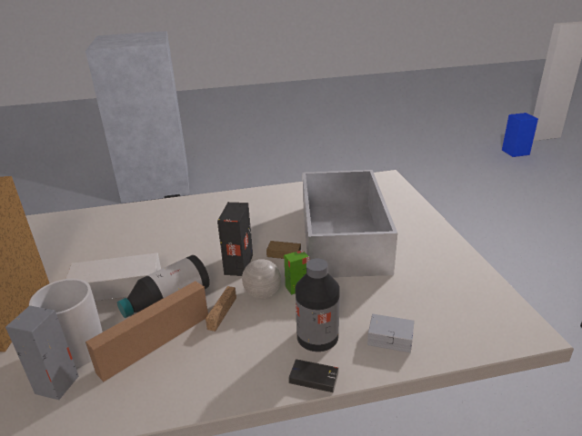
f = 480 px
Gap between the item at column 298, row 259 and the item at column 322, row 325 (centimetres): 7.7
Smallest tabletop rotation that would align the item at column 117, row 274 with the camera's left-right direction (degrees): 10
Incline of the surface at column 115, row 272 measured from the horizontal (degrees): 0
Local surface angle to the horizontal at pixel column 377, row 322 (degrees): 0
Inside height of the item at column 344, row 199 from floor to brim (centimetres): 8.3
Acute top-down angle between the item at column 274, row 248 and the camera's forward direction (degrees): 76
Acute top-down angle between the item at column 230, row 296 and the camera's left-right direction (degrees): 73
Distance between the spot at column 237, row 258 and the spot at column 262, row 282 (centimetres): 9.7
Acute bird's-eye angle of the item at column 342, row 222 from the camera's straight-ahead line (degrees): 0
